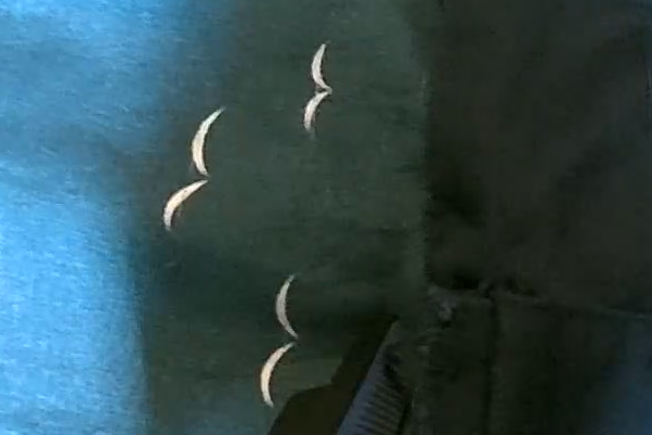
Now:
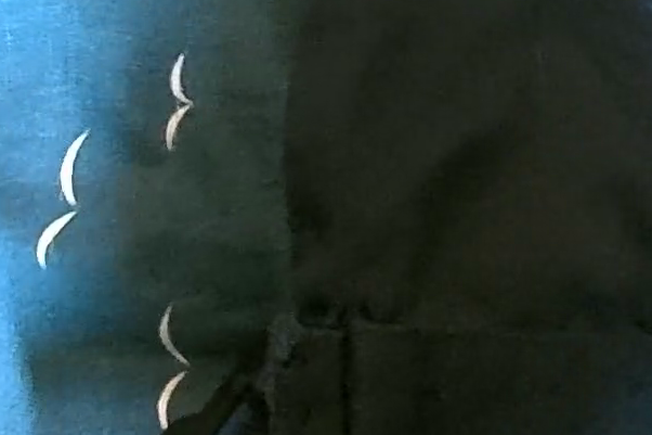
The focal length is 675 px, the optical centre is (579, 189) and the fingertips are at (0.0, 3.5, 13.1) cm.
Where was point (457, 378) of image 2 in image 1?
[579, 349]
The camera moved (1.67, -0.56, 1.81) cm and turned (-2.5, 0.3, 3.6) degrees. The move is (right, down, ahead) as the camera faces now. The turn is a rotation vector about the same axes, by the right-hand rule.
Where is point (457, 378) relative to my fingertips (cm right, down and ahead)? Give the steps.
In image 1: (579, 349)
Lens distortion: small
With the camera's turn undone = (579, 349) rotated by (2.5, -0.3, -3.6) degrees = (585, 318)
Parallax in x = 585 − 457 = 128 px
Pixels from centre = 585 − 579 = 6 px
Depth = (focal length × move right − pixels from centre × move ahead) / parallax = (675 × 1.67 − 6 × 1.81) / 128 = (1127.25 − 10.86) / 128 = 1116.39 / 128 = 8.7 cm
Right of the camera = (x − centre x) × depth / focal length = (457 − 579) × 8.7 / 675 = -1.6 cm
Down from the camera = (y − centre y) × depth / focal length = (378 − 189) × 8.7 / 675 = 2.4 cm
Offset = (right, down, depth) − fingertips = (-1.6, 2.4, 8.7) − (0.0, 3.5, 13.1) = (-1.6, -1.1, -4.4) cm
Would closing now pinch that exact spot? no
